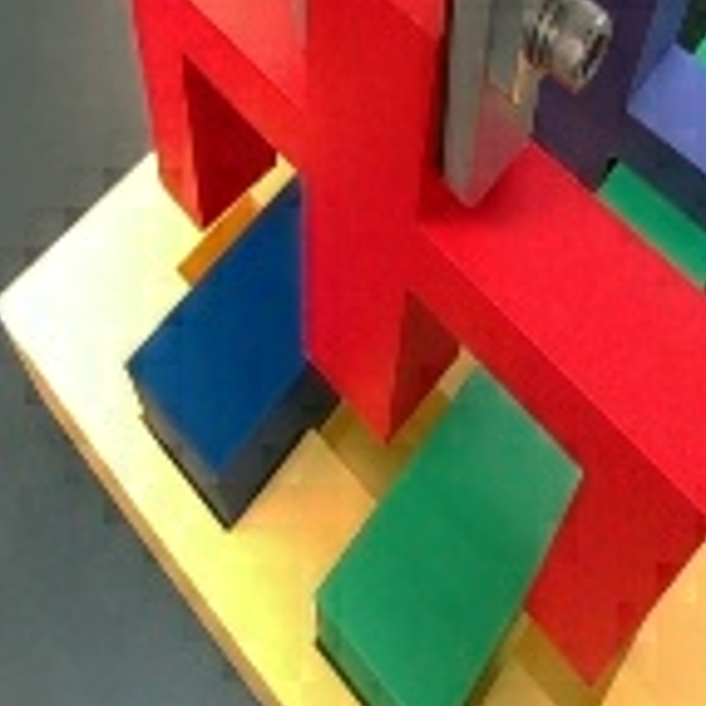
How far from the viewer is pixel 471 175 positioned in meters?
0.129

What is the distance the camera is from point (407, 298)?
15.6cm

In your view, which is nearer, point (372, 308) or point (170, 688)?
point (372, 308)

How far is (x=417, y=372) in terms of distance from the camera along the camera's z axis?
185mm

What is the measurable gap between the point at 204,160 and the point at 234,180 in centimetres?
1.6

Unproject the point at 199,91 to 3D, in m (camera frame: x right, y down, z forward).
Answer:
(-0.039, -0.050, 0.192)

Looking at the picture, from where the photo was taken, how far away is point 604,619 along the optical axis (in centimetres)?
15.7

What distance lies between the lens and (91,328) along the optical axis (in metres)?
0.244

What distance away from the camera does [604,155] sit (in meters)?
0.240

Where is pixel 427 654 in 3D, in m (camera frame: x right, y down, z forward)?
(0.017, 0.051, 0.182)

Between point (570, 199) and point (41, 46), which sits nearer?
point (570, 199)

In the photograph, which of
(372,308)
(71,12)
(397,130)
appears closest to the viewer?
(397,130)

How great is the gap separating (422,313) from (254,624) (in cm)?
8.4

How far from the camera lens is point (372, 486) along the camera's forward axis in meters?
0.248

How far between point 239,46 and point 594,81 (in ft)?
0.394

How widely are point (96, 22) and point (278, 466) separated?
23.0 cm

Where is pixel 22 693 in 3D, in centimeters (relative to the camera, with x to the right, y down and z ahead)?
(-10.6, 8.1, 25.6)

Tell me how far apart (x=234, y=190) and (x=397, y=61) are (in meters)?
0.110

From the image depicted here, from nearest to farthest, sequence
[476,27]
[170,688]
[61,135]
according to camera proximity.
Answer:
[476,27] → [170,688] → [61,135]

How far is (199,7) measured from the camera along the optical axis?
6.42 inches

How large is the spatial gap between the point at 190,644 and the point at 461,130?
18.4cm

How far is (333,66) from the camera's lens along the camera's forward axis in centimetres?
13.7

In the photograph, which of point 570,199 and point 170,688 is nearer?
point 570,199
